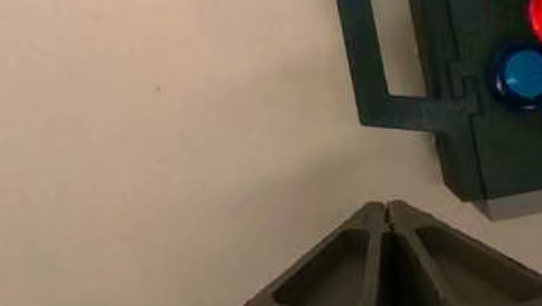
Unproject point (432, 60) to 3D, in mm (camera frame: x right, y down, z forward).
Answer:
(72, -41, 294)

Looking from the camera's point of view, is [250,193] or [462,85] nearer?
[462,85]

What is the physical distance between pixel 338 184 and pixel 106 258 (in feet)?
0.459

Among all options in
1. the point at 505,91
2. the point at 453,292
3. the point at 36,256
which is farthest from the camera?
the point at 36,256

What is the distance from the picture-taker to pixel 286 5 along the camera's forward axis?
0.381 m

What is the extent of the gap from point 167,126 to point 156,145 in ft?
0.041

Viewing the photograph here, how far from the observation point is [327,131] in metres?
0.382

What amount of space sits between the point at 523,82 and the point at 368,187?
128 mm

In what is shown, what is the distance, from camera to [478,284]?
0.093 meters

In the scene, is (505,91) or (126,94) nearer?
(505,91)

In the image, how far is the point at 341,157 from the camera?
0.382 m

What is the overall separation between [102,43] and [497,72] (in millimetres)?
227

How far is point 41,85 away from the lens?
0.404 meters

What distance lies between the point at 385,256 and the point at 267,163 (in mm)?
277

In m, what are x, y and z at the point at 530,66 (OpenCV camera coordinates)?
(0.108, -0.036, 0.273)

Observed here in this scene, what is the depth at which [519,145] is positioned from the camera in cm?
28.3

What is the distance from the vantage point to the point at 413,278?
10.9 cm

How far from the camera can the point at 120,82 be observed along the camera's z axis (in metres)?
0.397

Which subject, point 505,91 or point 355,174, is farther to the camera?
point 355,174

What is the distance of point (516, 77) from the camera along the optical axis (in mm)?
274

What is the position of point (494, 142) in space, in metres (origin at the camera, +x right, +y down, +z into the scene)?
(0.096, -0.005, 0.285)

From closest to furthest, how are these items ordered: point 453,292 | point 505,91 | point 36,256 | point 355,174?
point 453,292
point 505,91
point 355,174
point 36,256
